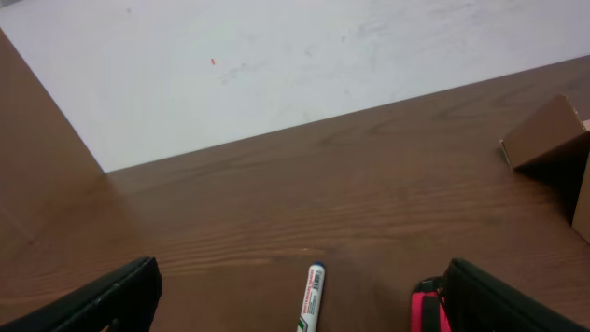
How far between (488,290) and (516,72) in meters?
0.619

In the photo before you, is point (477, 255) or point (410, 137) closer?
point (477, 255)

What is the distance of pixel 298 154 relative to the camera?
20.69 inches

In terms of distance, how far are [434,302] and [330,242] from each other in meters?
0.126

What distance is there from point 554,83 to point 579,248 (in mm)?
356

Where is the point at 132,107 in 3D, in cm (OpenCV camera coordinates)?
(-33.7, -12.1, 62.9)

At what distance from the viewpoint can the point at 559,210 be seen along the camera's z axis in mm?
283

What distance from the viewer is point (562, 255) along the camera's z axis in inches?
9.71

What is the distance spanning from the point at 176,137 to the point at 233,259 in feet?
1.292

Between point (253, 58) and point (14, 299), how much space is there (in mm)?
508

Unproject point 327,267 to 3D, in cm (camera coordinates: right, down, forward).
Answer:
(3.3, 10.3, 30.8)

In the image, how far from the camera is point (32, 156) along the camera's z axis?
0.577 meters

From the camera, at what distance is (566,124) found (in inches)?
9.46

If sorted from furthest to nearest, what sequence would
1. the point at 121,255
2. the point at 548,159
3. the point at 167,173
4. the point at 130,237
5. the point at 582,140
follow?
the point at 167,173 → the point at 130,237 → the point at 121,255 → the point at 548,159 → the point at 582,140

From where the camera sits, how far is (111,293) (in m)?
0.075

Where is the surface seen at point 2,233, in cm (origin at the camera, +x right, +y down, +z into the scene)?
(-49.2, 11.4, 51.0)

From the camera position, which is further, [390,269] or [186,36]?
[186,36]

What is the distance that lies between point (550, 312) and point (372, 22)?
0.532 meters

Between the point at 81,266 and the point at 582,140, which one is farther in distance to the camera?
the point at 81,266

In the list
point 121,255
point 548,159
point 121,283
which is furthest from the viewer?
point 121,255

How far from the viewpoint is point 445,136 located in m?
0.443

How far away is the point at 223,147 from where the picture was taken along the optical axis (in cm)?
64.2

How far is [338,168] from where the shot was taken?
0.453 m
